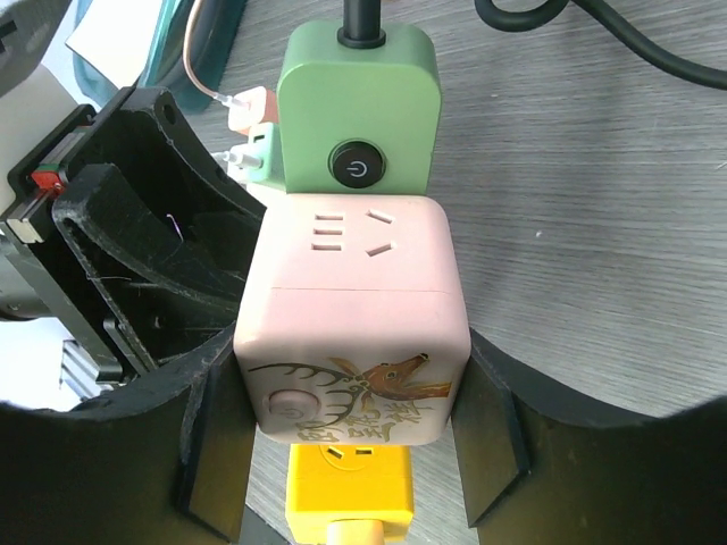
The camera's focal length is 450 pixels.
For this photo, is the spot at pixel x=417, y=438 or the spot at pixel x=609, y=97 closer to the camera? -> Between the spot at pixel x=417, y=438 and the spot at pixel x=609, y=97, the one closer to the camera is the spot at pixel x=417, y=438.
Where along the depth axis is the spot at pixel x=499, y=50, counting from the camera? Measure in meters. -> The spot at pixel x=499, y=50 has a depth from the camera of 0.270 m.
What's the range from the camera to the spot at pixel x=458, y=106? Measure in meters. -> Along the camera's viewing axis, the spot at pixel x=458, y=106 is 0.288 m out.
Of the spot at pixel x=310, y=528 and the spot at pixel x=384, y=185, which lies nearer to the camera? -> Out of the spot at pixel x=310, y=528 and the spot at pixel x=384, y=185, closest to the camera is the spot at pixel x=384, y=185.
Give an estimate of the distance between the spot at pixel x=499, y=50 and the spot at pixel x=609, y=97. Measure in meters. -> Taking depth into account, the spot at pixel x=499, y=50 and the spot at pixel x=609, y=97 are 0.075 m apart.
What's the camera depth reading for the spot at pixel x=621, y=70? Measure in meters. -> The scene depth at the spot at pixel x=621, y=70 is 0.226 m.
How far are the spot at pixel x=310, y=528 and the spot at pixel x=458, y=106 from each other? Measure in meters. -> In the real scene, the spot at pixel x=310, y=528 and the spot at pixel x=458, y=106 are separated by 0.256 m, point to point.
